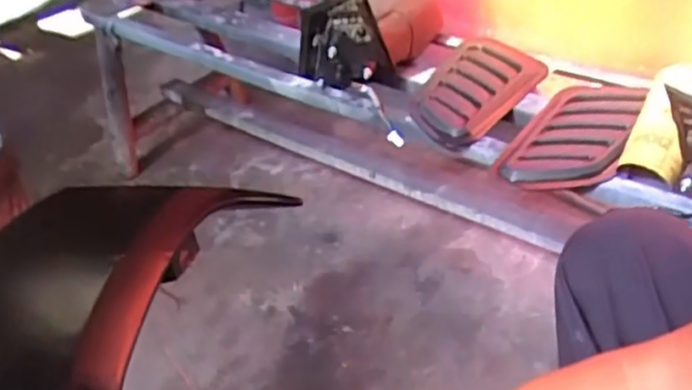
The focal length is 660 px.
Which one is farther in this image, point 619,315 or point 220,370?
point 220,370

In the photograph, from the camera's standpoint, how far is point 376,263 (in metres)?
1.219

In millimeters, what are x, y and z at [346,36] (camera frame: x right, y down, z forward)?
(3, -224, 962)

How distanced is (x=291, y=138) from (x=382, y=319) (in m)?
0.430

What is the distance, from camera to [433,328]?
3.507ft

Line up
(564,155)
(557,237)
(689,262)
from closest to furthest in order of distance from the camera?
1. (689,262)
2. (564,155)
3. (557,237)

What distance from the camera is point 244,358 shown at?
1081 mm

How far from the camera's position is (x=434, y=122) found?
36.37 inches

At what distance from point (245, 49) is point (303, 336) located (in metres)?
0.554

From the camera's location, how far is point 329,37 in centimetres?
97.2

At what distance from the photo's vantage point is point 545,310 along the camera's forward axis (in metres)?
1.041

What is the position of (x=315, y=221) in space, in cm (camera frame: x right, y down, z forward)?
(-5.9, 5.3, 132.7)

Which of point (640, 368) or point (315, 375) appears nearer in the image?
point (640, 368)

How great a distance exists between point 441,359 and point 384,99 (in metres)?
0.411

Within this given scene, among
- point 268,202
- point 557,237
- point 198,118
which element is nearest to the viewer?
point 268,202

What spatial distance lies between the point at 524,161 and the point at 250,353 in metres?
0.562

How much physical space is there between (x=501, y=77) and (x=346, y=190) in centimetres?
45.6

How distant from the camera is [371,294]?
1147mm

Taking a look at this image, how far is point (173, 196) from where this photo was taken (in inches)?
33.85

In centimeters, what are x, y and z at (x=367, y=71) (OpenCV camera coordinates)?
(3.2, -17.7, 96.9)

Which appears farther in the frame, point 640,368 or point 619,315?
point 619,315

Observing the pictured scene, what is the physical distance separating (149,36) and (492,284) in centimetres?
76.8

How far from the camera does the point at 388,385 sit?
3.267 feet
